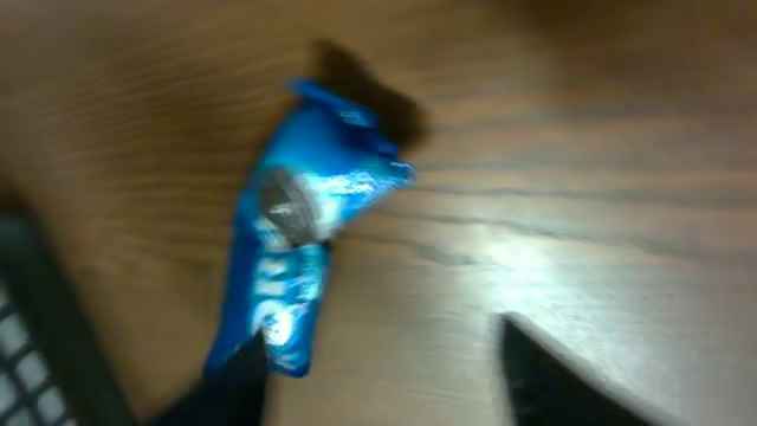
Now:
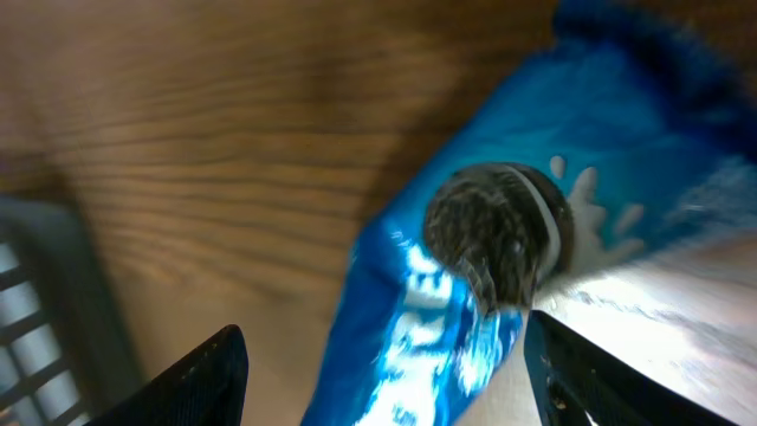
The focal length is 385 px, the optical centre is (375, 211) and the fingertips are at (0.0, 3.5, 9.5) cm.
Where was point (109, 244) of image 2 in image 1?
[68, 246]
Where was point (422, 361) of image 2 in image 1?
[277, 284]
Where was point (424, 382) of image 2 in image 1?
[278, 296]
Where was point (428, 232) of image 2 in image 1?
[262, 207]
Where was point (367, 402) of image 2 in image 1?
[248, 312]
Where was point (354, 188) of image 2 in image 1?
[234, 185]
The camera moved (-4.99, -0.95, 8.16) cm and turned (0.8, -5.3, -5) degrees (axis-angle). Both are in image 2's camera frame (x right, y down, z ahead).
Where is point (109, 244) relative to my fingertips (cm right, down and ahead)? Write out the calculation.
Same point in image 1: (68, 246)
Lens distortion: small
Without the rotation = (68, 246) rotated by (-0.8, 5.3, 5) degrees = (120, 225)
Disparity in y = 225 - 244 = -19 px
Pixels from centre = 225 - 211 = 14 px
Depth = (focal length × move down - pixels from centre × move ahead) / disparity = (385 × (-0.95) - 14 × 8.16) / (-19) = (-365.75 - 114.24) / (-19) = -479.99 / (-19) = 25.3 cm
Right of the camera ≈ -17.7 cm
Down from the camera ≈ 2.2 cm
Offset = (right, down, depth) - fingertips = (-17.7, 2.2, 25.3) - (0.0, 3.5, 9.5) = (-17.7, -1.3, 15.8) cm
Would closing now pinch that exact spot? no
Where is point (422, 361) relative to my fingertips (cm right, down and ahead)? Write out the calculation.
Same point in image 1: (277, 284)
Lens distortion: small
Without the rotation = (277, 284) rotated by (-0.8, 5.3, 5) degrees = (308, 281)
Disparity in x = 308 - 422 = -114 px
Pixels from centre = 308 - 375 = -67 px
Depth = (focal length × move right - pixels from centre × move ahead) / disparity = (385 × (-4.99) - (-67) × 8.16) / (-114) = (-1921.15 - (-546.72)) / (-114) = -1374.43 / (-114) = 12.1 cm
Right of the camera = (x - centre x) × depth / focal length = (422 - 375) × 12.1 / 385 = 1.5 cm
Down from the camera = (y - centre y) × depth / focal length = (361 - 211) × 12.1 / 385 = 4.7 cm
Offset = (right, down, depth) - fingertips = (1.5, 4.7, 12.1) - (0.0, 3.5, 9.5) = (1.5, 1.2, 2.6) cm
Would closing now pinch that exact spot? no
